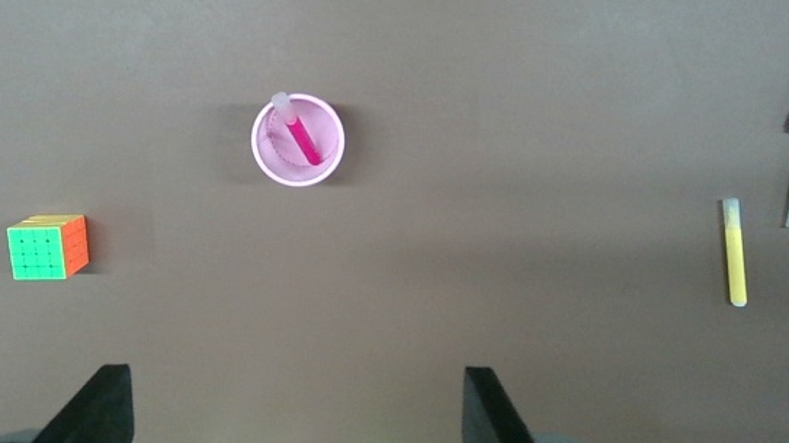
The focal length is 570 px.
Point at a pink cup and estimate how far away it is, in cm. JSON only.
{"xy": [279, 157], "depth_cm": 62.4}
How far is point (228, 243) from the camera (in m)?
0.67
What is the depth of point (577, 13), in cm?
61.1
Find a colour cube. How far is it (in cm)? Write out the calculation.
Pixel: (47, 244)
Edges: (47, 215), (47, 279)
Apparent size = 279 - 215 = 64 px
Real size ≈ 7.2 cm
Distance from the camera = focal length × real size / apparent size = 570 × 7.2 / 64 = 64.1 cm
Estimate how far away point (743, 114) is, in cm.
62.6
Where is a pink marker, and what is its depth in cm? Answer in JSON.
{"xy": [282, 103], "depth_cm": 53.3}
